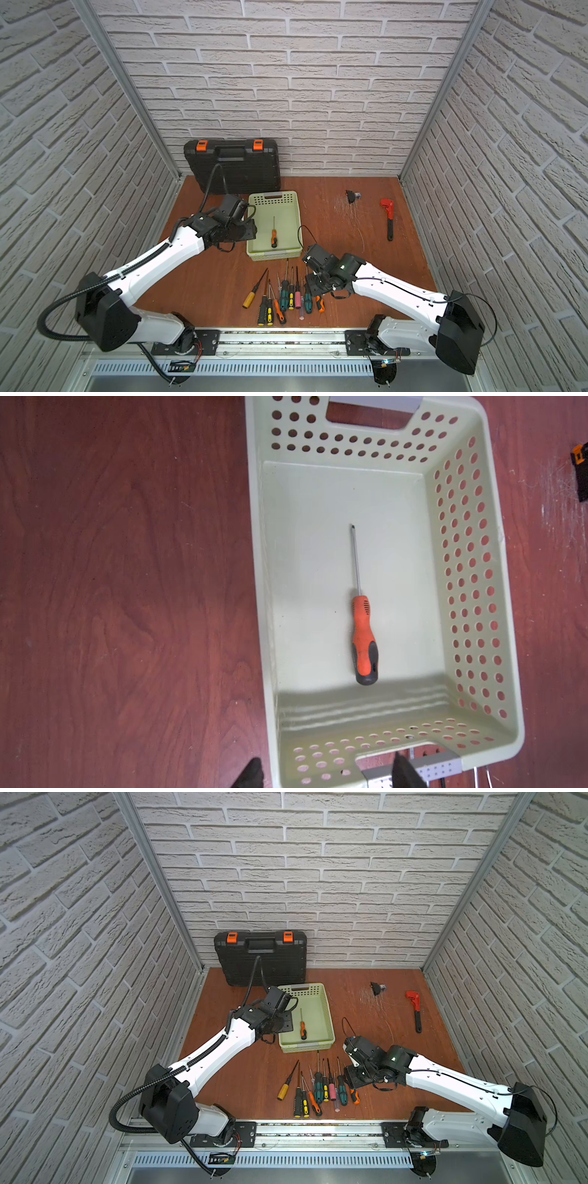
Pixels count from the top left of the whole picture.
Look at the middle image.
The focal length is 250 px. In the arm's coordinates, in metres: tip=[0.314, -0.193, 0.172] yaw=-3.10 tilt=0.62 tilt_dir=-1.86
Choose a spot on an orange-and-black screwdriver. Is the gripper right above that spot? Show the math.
Orange-and-black screwdriver: at (364, 642)
Where the gripper would land: (290, 697)
Offset right in the image ≈ 0.069 m
Offset up in the image ≈ 0.051 m
Image right, in the arm's axes = (cos(yaw), sin(yaw)) = (cos(-3.10), sin(-3.10)) = (-0.999, -0.042)
Image up, in the arm's axes = (-sin(yaw), cos(yaw)) = (0.042, -0.999)
Move = offset right × image right + offset up × image up = 0.069 × (-0.999, -0.042) + 0.051 × (0.042, -0.999) = (-0.067, -0.054) m
Target = tip + move = (0.314, -0.193) + (-0.067, -0.054) = (0.247, -0.247) m
Length of the move = √((-0.067)² + (-0.054)²) = 0.086 m
Lined up (within 0.02 m)? 0.086 ≥ 0.02, so no
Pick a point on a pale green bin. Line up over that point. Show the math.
Pale green bin: at (469, 567)
Where the gripper would land: (290, 697)
Offset right in the image ≈ 0.175 m
Offset up in the image ≈ 0.122 m
Image right, in the arm's axes = (cos(yaw), sin(yaw)) = (cos(-3.10), sin(-3.10)) = (-0.999, -0.042)
Image up, in the arm's axes = (-sin(yaw), cos(yaw)) = (0.042, -0.999)
Move = offset right × image right + offset up × image up = 0.175 × (-0.999, -0.042) + 0.122 × (0.042, -0.999) = (-0.170, -0.129) m
Target = tip + move = (0.314, -0.193) + (-0.170, -0.129) = (0.144, -0.322) m
Length of the move = √((-0.170)² + (-0.129)²) = 0.213 m
Lined up before moving (within 0.02 m)? 0.213 ≥ 0.02, so no
